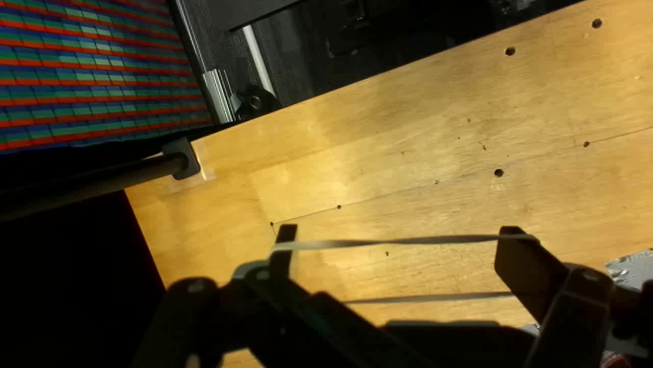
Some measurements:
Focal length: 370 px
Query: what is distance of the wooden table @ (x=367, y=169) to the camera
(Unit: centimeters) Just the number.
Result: 47.4
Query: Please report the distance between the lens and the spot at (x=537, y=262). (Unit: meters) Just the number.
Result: 0.130
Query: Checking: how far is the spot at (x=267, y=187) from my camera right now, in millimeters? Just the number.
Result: 519
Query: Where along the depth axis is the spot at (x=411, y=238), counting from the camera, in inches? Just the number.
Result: 18.9
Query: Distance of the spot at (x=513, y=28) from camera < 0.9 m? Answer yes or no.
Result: Yes
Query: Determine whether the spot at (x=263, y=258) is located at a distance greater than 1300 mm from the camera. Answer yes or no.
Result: No
